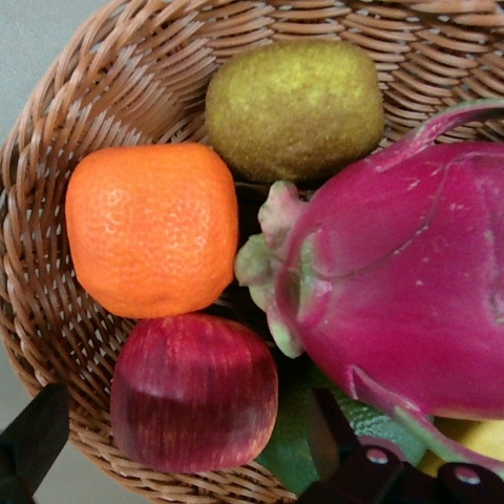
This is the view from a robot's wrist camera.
If a tool must reach the dragon fruit at (403, 277) from the side facing the brownish-green fruit at (296, 110), is that left or right, from the camera's view?
[A] right
[B] left
Answer: B
In a NumPy image array indexed as img[row, col] with row 0 at the top, is the row index of the brownish-green fruit at (296, 110) larger than that of the orange fruit at (151, 209)?
[A] yes
[B] no
Answer: B
In image pixel coordinates, with x growing rightward, does the brownish-green fruit at (296, 110) have a smaller x value than the dragon fruit at (403, 277)?
[A] no
[B] yes
Answer: B
Would a person facing the camera need to reach to their left to get the orange fruit at (151, 209)?
[A] yes
[B] no
Answer: B
